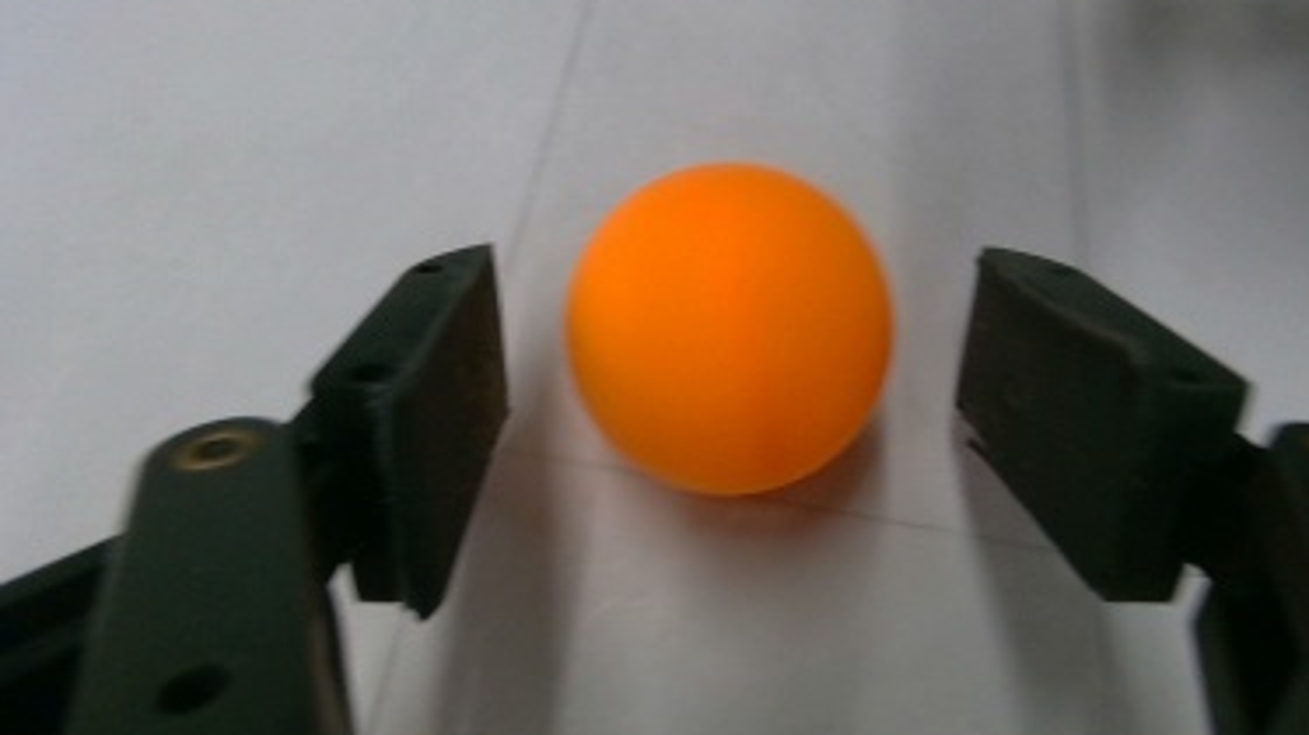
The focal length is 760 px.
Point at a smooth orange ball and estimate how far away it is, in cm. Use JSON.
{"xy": [729, 302], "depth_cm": 7.8}
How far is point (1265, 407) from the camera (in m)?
0.118
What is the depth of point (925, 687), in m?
0.098
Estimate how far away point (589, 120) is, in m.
0.134
